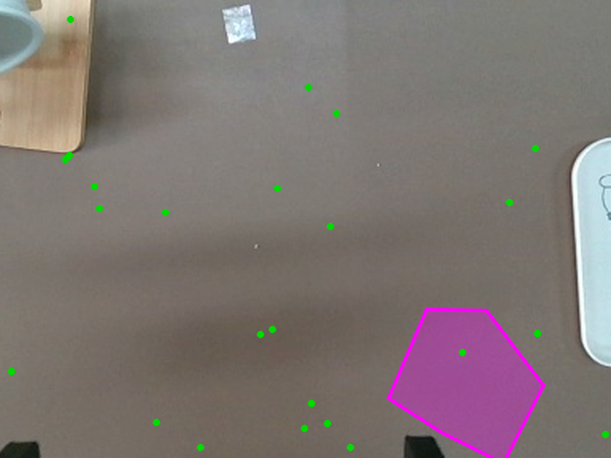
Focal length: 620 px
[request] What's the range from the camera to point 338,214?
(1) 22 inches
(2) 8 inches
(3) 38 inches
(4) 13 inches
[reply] 1
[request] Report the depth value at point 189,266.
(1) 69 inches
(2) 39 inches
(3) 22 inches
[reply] 3
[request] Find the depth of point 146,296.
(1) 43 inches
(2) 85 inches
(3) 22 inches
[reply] 3
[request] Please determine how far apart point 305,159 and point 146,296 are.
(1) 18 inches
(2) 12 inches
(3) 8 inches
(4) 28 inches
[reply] 3
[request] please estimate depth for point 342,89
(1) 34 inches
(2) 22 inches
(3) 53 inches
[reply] 2
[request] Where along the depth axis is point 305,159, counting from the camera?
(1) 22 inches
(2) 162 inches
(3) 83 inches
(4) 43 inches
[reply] 1
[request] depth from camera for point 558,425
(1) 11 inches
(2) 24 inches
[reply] 2
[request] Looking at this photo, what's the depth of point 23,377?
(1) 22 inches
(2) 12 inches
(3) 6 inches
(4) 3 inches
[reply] 1
